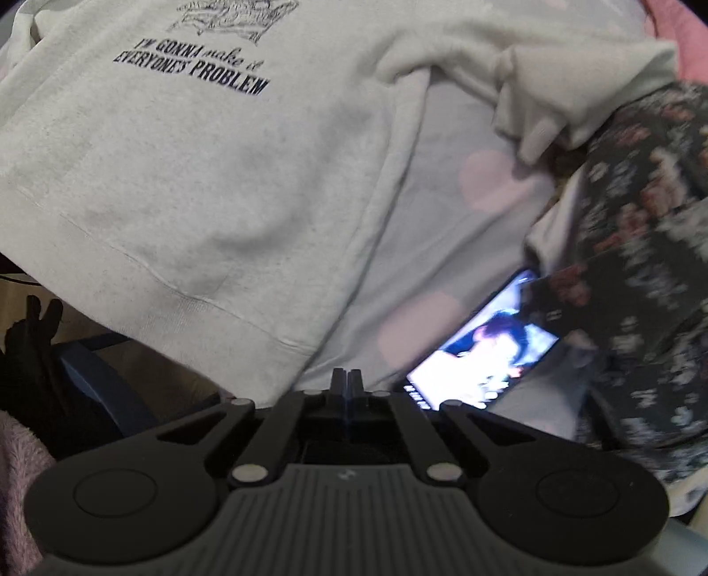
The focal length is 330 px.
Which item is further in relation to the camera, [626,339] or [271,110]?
[271,110]

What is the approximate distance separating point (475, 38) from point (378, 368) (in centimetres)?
30.1

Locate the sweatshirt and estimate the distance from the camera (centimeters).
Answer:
(199, 186), 22.6 centimeters

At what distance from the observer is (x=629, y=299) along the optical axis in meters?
0.123

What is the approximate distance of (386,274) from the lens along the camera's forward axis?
24.1cm

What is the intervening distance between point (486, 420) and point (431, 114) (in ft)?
0.872

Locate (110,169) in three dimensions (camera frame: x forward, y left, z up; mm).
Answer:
(221, 216, 113)

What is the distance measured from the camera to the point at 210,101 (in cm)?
23.2

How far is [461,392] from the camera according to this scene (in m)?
0.232

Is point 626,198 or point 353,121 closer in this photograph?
point 626,198

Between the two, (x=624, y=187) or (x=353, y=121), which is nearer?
(x=624, y=187)

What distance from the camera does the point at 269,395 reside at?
227 mm

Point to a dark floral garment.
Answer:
(641, 265)

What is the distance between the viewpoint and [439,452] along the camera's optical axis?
2.42 inches

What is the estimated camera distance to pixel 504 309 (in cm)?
24.0

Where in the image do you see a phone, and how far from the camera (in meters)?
[482, 349], 0.236 meters

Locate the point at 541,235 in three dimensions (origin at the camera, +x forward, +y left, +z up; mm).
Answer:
(235, -153, 50)

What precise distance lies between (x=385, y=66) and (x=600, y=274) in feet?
0.788

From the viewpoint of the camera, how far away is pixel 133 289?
0.220m

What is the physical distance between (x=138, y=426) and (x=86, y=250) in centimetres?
17.9
